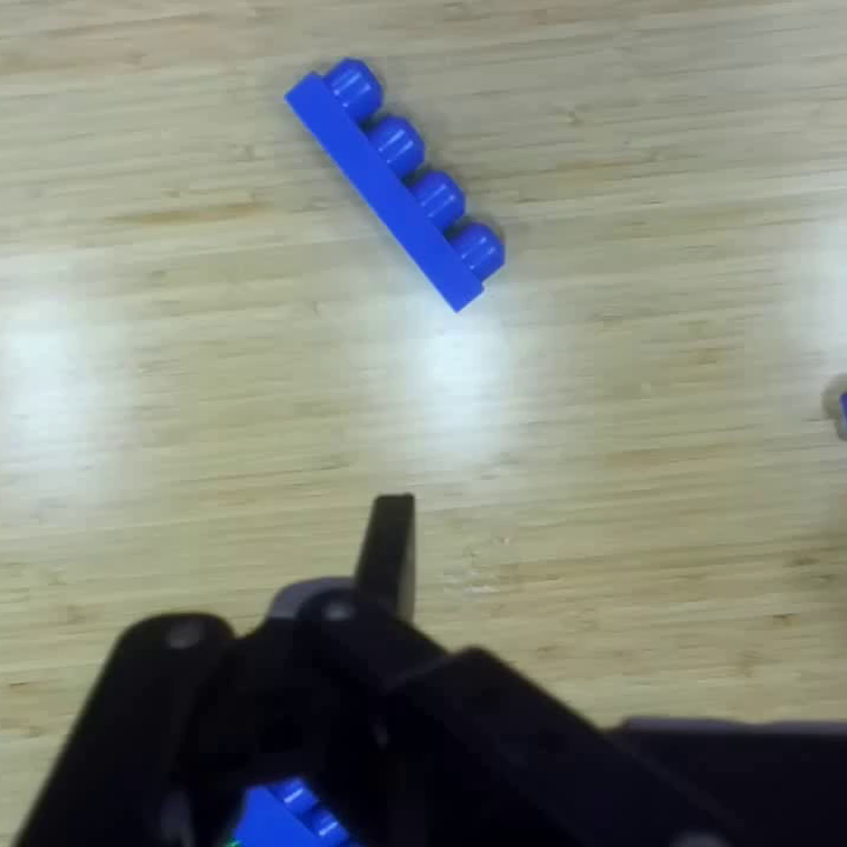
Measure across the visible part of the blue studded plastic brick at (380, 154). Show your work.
Real size ≈ 12.1 cm
Edge pixels: (320, 75), (482, 287)
Size in pixels = sqrt((482 - 320)^2 + (287 - 75)^2) = 267 px
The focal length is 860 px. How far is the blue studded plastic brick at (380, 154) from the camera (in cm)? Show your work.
Distance from the camera = focal length * real size / size in pixels = 860 * 12.1 / 267 = 39.0 cm
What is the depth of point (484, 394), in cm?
47.2
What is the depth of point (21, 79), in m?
0.415
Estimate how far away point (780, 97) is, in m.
0.426
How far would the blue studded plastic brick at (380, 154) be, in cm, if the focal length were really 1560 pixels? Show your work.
Distance from the camera = focal length * real size / size in pixels = 1560 * 12.1 / 267 = 70.7 cm
